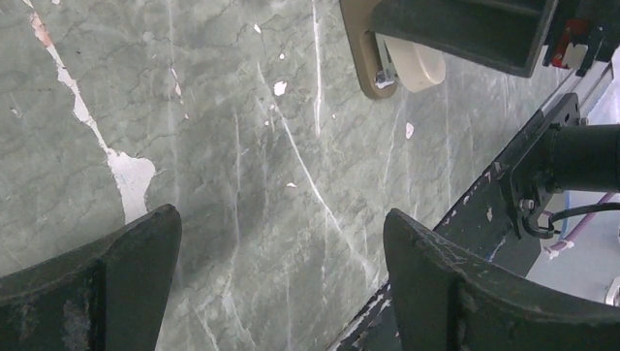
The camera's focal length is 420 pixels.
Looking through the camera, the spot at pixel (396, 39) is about 0.22 m away.
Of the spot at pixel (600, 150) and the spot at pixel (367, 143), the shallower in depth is the spot at pixel (367, 143).
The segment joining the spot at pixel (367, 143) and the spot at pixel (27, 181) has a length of 0.17 m.
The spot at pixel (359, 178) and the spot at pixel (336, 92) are 0.05 m apart.
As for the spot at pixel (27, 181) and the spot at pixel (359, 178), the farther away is the spot at pixel (359, 178).
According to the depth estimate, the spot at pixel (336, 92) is 0.22 m from the camera.
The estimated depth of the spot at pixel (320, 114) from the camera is 0.22 m.
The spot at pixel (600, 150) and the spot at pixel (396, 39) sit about 0.26 m from each other.
